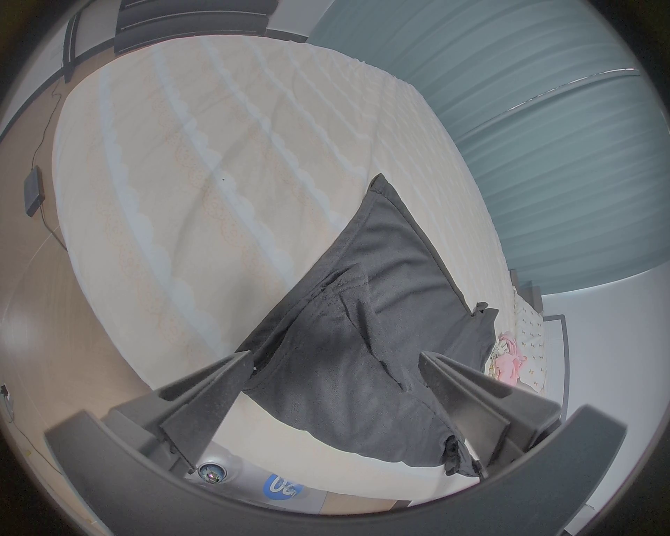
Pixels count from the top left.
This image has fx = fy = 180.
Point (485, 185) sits one hundred eight centimetres from the camera.
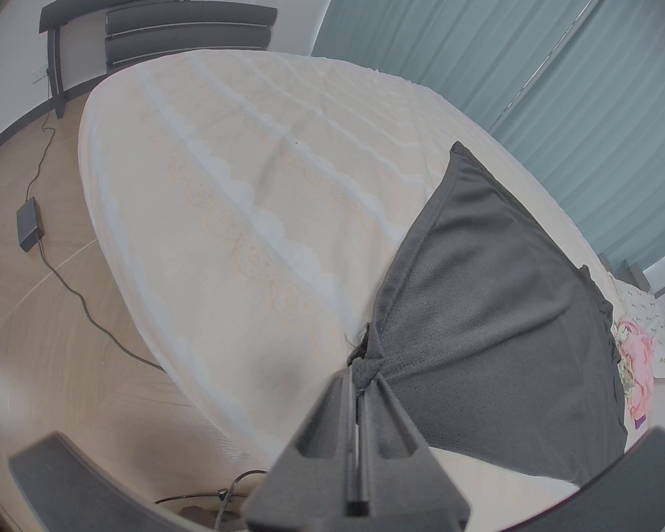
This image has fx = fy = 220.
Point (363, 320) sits eleven centimetres from the camera.
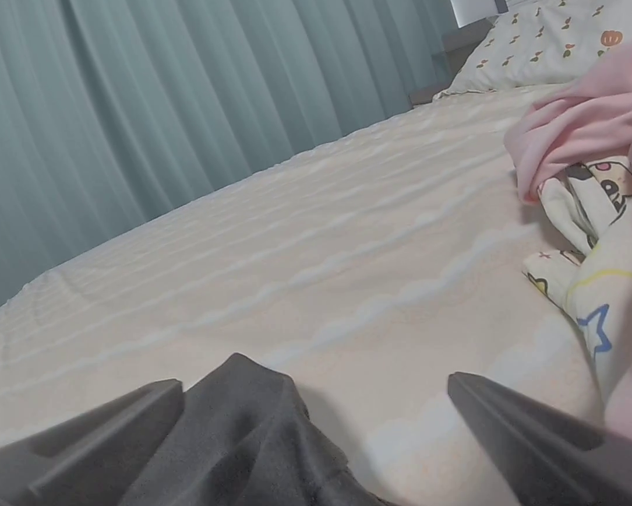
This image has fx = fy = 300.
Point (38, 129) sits ninety-five centimetres from the camera.
